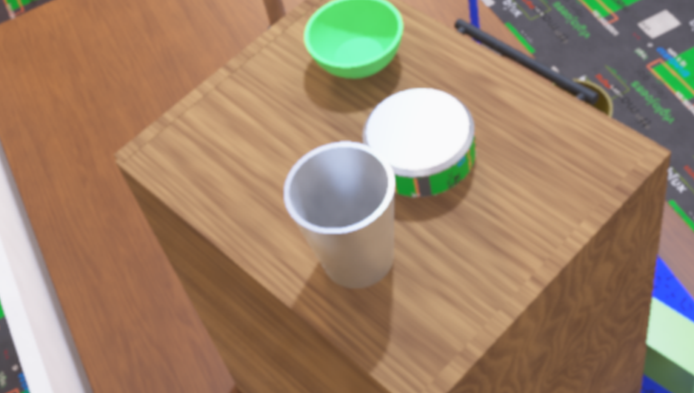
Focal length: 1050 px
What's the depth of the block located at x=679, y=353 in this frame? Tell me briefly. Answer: I'd say 1.078 meters.
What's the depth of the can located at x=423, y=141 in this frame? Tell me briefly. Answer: I'd say 0.790 meters.
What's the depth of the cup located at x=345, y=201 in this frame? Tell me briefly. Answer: I'd say 0.769 meters.
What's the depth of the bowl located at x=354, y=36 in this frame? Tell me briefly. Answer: I'd say 0.907 meters.
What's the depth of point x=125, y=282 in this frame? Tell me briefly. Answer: I'd say 1.324 meters.
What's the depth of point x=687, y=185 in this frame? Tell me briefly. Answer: I'd say 2.368 meters.
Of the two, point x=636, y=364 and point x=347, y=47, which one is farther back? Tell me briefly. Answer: Point x=636, y=364 is deeper.
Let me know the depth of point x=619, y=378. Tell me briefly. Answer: 1.024 meters from the camera.
